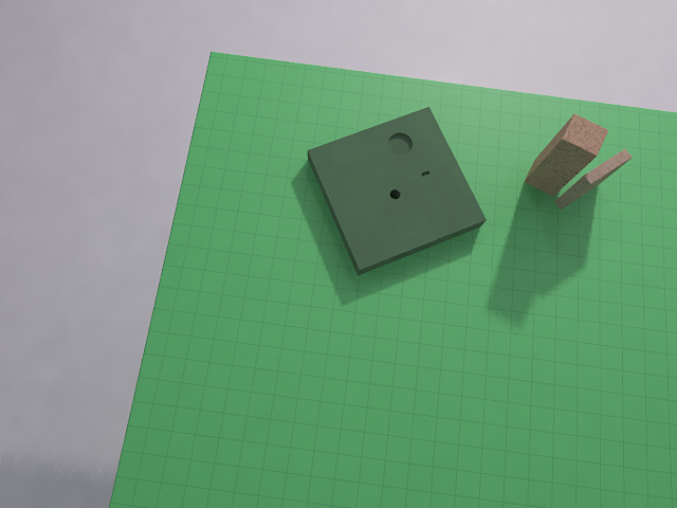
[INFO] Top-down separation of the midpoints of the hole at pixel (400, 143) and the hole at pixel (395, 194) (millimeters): 69
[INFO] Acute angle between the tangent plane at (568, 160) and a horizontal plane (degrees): 90
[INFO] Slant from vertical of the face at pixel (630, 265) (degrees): 90
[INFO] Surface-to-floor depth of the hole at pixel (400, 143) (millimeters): 5
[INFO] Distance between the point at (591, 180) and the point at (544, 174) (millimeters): 62
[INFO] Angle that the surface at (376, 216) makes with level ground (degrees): 0
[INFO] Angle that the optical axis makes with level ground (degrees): 74
